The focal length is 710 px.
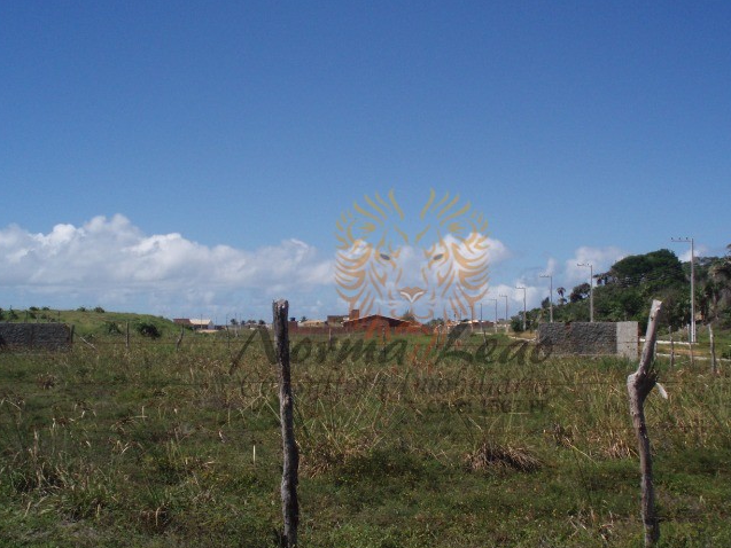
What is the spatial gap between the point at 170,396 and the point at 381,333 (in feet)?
21.4

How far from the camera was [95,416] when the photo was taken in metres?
8.37

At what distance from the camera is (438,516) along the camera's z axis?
16.8ft

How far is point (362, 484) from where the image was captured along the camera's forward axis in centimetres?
603

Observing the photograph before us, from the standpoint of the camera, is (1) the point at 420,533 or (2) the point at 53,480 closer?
(1) the point at 420,533

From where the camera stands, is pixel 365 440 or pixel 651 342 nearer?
pixel 651 342

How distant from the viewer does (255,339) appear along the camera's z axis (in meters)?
16.8

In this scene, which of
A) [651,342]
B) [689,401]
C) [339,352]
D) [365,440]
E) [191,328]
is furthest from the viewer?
[191,328]

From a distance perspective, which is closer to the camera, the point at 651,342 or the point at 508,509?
the point at 651,342

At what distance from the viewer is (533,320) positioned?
5084 centimetres

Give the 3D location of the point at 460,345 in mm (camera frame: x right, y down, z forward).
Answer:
(2077, 1568, 15308)

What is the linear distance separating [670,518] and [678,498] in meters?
0.52

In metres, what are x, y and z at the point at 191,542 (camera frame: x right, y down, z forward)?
(-1.12, 1.73, 4.54)

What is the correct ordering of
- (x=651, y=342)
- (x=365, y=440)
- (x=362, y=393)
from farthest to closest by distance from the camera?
1. (x=362, y=393)
2. (x=365, y=440)
3. (x=651, y=342)

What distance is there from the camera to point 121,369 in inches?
467

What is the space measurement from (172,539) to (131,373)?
23.7 feet

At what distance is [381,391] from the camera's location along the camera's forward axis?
9.61 meters

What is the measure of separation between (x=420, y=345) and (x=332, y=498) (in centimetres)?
951

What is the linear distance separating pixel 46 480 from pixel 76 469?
26cm

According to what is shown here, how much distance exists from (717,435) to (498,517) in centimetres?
309

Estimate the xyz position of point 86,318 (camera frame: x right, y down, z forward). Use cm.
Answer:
(-1160, 187, 2991)

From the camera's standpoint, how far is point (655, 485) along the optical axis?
580 centimetres

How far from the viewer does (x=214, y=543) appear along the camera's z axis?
4461 millimetres
